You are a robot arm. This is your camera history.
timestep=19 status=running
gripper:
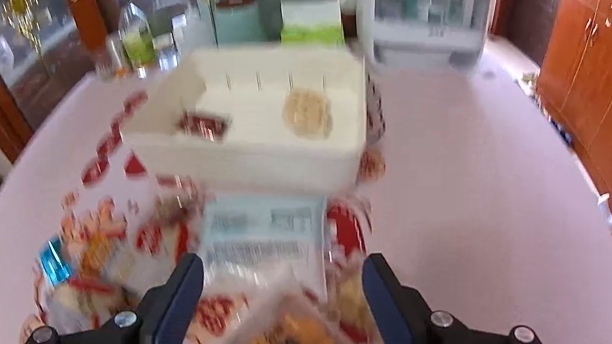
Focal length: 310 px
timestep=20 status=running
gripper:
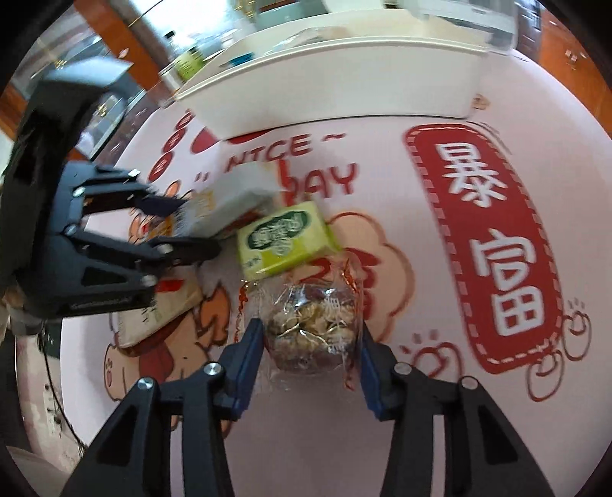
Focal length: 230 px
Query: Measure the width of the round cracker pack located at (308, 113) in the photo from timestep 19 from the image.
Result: 74 millimetres.
